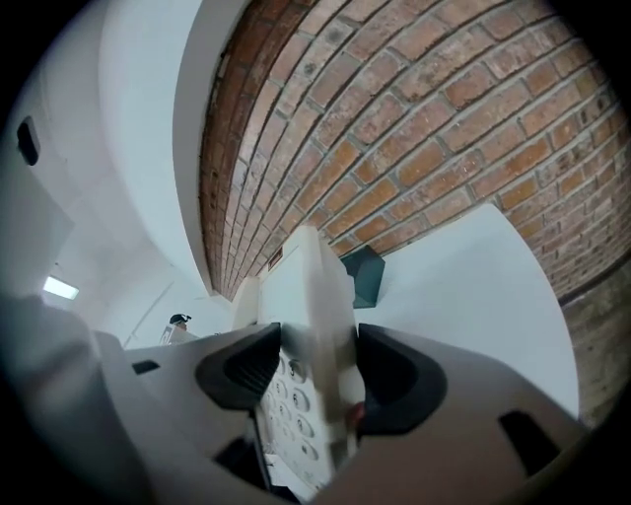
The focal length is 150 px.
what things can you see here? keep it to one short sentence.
a white device with round buttons, a dark green object, a white table, a brick wall and a person in the background.

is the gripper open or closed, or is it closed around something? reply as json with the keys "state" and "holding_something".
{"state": "closed", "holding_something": true}

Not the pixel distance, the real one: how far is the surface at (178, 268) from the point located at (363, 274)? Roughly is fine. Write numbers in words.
Three hundred two centimetres

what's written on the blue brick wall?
the bricks are reddish-orange, not blue, and there's no writing visible on them.

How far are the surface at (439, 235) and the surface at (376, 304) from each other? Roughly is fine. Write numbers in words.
Twenty-two centimetres

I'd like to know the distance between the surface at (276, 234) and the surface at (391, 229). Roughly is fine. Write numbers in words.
Forty-one centimetres

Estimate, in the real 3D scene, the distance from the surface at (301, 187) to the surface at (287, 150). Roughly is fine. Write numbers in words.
Ten centimetres

